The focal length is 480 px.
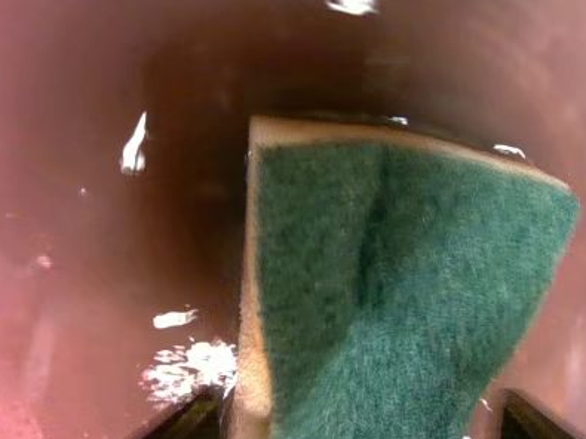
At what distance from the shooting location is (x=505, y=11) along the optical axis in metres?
0.09

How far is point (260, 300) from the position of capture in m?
0.08

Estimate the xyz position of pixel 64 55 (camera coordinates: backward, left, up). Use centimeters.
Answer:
(-9.3, 4.0, 2.9)

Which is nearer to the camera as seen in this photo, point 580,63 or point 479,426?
point 580,63

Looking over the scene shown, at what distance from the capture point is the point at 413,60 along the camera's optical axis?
9.3 centimetres

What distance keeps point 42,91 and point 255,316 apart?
5.7 cm

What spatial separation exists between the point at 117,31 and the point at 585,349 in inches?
5.11

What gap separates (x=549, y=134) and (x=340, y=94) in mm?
46

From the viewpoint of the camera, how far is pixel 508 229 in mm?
85

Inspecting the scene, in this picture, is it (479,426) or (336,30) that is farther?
(479,426)

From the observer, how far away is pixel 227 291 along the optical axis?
10.9cm

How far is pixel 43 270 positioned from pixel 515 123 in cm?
10.3

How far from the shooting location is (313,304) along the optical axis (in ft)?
0.28

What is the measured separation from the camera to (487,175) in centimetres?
8.3

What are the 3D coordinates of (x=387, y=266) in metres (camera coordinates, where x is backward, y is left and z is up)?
(-0.087, -0.018, -0.009)

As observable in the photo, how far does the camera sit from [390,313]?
0.09m

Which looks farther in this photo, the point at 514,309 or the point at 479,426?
the point at 479,426

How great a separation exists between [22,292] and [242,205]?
50 mm

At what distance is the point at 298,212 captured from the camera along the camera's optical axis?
0.258 ft

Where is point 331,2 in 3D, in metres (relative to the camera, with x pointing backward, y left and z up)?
(-0.090, -0.007, 0.040)

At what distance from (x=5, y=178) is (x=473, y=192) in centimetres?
8.9
